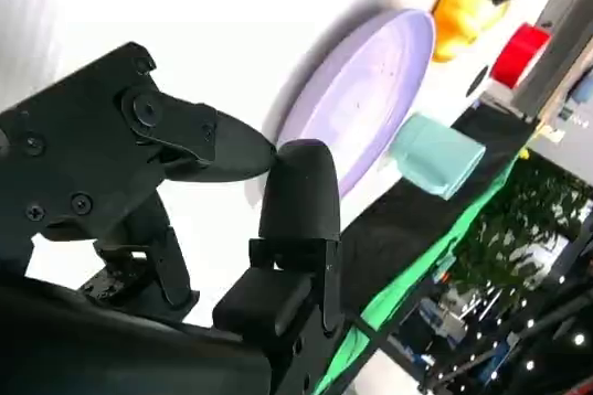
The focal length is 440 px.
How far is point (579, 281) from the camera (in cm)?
459.8
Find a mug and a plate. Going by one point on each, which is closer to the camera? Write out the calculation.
Mug: pixel (434, 152), depth ≈ 51.1 cm
Plate: pixel (357, 92), depth ≈ 35.4 cm
Depths: 35.4 < 51.1
Closer: plate
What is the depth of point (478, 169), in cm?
103.8
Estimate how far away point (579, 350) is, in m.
4.56
